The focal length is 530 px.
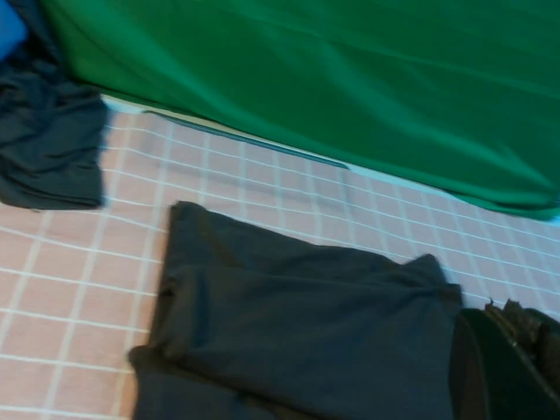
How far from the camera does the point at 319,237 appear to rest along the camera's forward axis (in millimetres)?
638

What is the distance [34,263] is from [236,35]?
35.1cm

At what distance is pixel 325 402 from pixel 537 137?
55.5cm

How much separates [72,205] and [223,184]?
0.177 metres

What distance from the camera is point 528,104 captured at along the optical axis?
2.422ft

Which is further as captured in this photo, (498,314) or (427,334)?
(427,334)

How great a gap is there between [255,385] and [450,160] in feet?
1.671

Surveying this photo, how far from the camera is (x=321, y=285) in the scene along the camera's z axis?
52.9 cm

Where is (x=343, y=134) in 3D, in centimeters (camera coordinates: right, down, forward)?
(9.1, -10.8, 74.8)

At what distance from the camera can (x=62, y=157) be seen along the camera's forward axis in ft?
1.854

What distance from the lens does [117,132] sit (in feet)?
2.093

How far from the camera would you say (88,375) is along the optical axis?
1.387 feet

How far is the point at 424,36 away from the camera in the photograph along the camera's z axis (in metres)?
0.660

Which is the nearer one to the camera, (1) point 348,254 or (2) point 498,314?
(2) point 498,314

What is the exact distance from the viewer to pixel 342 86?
69.9 cm

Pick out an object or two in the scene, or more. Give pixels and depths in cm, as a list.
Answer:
- shirt (296,314): 49.4 cm

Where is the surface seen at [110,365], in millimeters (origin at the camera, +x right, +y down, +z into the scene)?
(-138, 127, 435)

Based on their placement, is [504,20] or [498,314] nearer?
[498,314]
